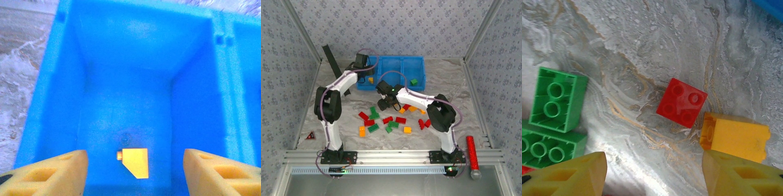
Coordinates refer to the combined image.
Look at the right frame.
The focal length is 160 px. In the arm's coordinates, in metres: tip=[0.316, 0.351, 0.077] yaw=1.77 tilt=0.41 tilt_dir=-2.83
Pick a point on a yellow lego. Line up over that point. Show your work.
Yellow lego: pixel (734, 137)
Going straight down, the gripper lands at: (657, 133)
Error right in the picture ≈ 0.057 m
Error up in the picture ≈ 0.005 m (as if seen from straight overhead; perspective puts the point's pixel below the landing spot)
Picture right, in the arm's axes = (cos(yaw), sin(yaw)) = (cos(1.77), sin(1.77)) = (-0.198, 0.980)
Picture up, in the arm's axes = (-sin(yaw), cos(yaw)) = (-0.980, -0.198)
Move = error right * picture right + error up * picture up = 0.057 * (-0.198, 0.980) + 0.005 * (-0.980, -0.198) = (-0.016, 0.055) m
Target = tip + move = (0.316, 0.351) + (-0.016, 0.055) = (0.300, 0.406) m
Length of the move = sqrt((-0.016)^2 + 0.055^2) = 0.057 m
Already lined up (within 0.02 m)? 0.057 >= 0.02, so no
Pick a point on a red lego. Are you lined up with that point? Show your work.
Red lego: pixel (682, 102)
Going straight down, the gripper lands at: (657, 133)
Error right in the picture ≈ 0.020 m
Error up in the picture ≈ 0.031 m
Picture right, in the arm's axes = (cos(yaw), sin(yaw)) = (cos(1.77), sin(1.77)) = (-0.198, 0.980)
Picture up, in the arm's axes = (-sin(yaw), cos(yaw)) = (-0.980, -0.198)
Move = error right * picture right + error up * picture up = 0.020 * (-0.198, 0.980) + 0.031 * (-0.980, -0.198) = (-0.034, 0.013) m
Target = tip + move = (0.316, 0.351) + (-0.034, 0.013) = (0.282, 0.364) m
Length of the move = sqrt((-0.034)^2 + 0.013^2) = 0.036 m
Lined up (within 0.02 m)? 0.036 >= 0.02, so no
